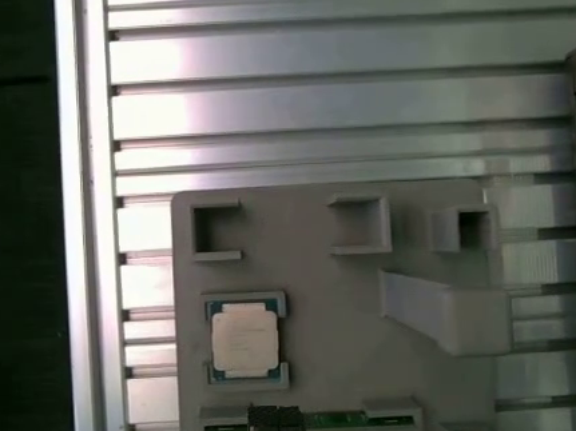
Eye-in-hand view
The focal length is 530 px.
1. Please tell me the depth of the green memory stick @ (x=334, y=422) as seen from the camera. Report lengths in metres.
Around 0.350 m.
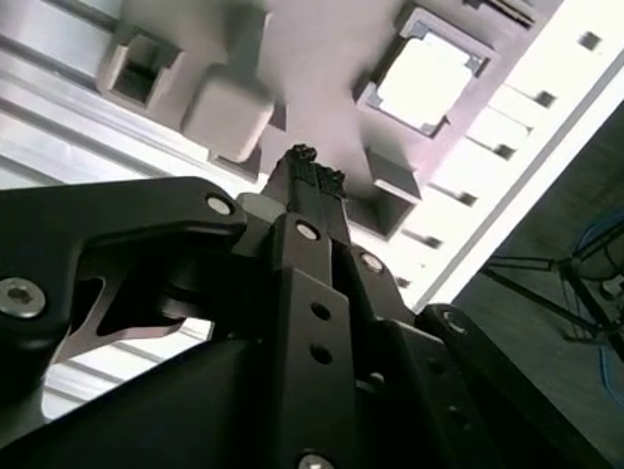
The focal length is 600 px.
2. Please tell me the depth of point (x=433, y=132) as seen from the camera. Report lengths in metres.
Around 0.368 m.
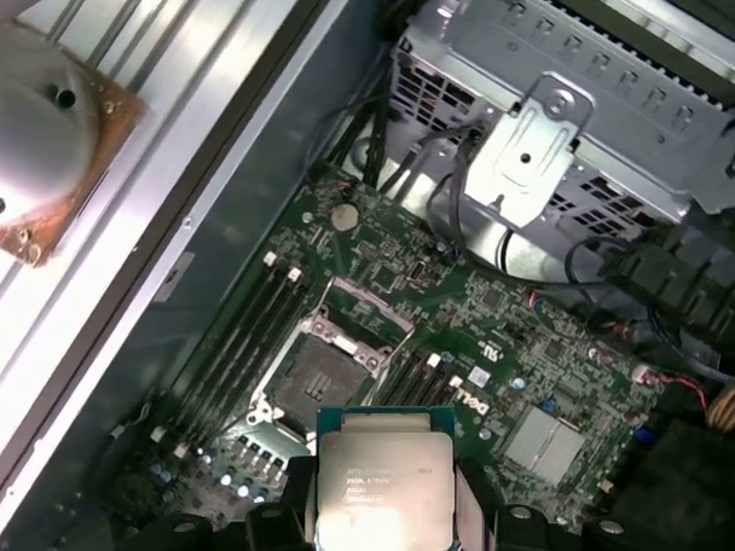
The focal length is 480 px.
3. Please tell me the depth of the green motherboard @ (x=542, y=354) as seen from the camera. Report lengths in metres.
Around 0.351 m.
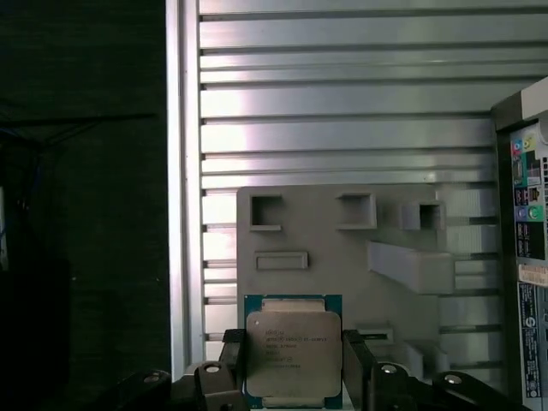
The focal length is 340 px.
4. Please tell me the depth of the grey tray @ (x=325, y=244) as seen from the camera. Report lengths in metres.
Around 0.369 m.
